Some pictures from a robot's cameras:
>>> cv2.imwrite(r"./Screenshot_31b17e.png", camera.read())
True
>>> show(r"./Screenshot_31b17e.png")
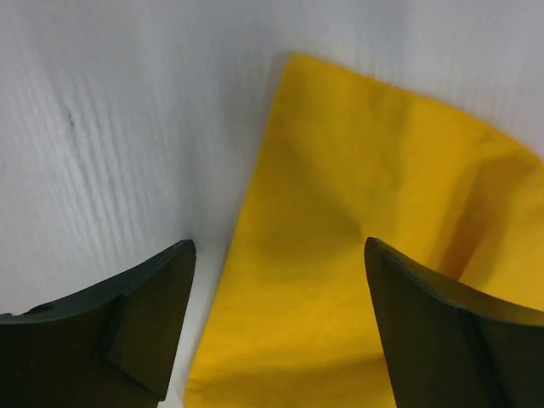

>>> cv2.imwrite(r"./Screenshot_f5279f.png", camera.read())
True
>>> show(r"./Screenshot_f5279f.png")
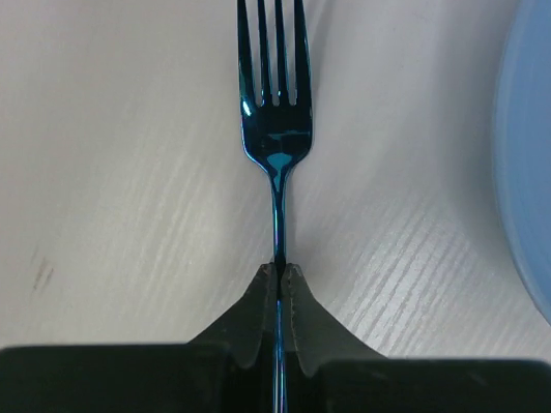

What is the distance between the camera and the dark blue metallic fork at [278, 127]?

12.7 centimetres.

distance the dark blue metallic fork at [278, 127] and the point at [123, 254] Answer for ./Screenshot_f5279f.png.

7.2 centimetres.

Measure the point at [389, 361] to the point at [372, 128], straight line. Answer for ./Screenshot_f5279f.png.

10.5 centimetres.

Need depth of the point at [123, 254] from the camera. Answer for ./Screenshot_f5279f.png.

14.5 centimetres.

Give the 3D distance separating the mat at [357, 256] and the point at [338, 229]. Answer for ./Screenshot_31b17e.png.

1.8 centimetres.

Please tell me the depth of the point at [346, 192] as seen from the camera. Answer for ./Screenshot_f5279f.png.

13.4 centimetres.

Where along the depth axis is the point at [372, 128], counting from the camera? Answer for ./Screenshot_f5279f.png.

12.9 centimetres.

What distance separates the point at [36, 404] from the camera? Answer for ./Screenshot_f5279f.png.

3.1 centimetres.

